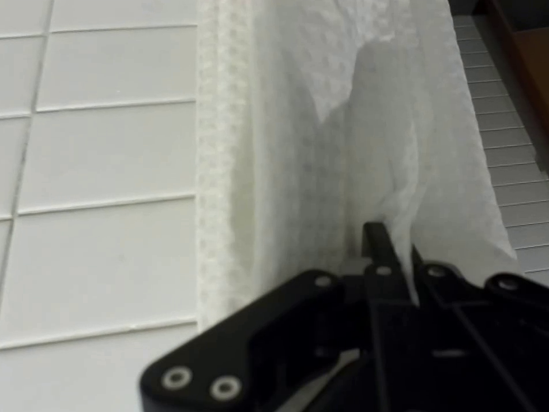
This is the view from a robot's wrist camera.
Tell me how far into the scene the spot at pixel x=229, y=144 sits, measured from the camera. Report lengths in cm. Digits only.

21.1

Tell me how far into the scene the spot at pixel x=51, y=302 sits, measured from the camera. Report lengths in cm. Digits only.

24.5

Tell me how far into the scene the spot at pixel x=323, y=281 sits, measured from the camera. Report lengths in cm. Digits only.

11.7

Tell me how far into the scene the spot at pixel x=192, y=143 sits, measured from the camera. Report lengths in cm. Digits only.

28.2

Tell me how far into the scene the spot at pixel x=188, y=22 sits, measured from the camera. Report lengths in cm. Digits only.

33.1

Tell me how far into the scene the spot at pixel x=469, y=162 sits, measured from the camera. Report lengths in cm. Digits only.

18.8

